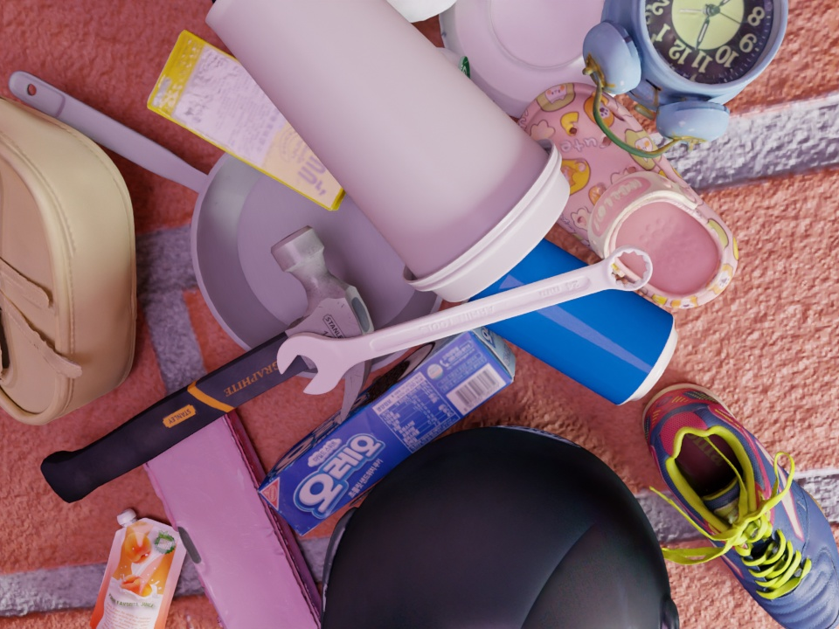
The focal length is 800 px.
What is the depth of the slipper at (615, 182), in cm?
56.6
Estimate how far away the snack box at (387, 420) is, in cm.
64.2
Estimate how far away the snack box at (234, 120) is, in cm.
56.7
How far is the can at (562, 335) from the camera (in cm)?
59.1
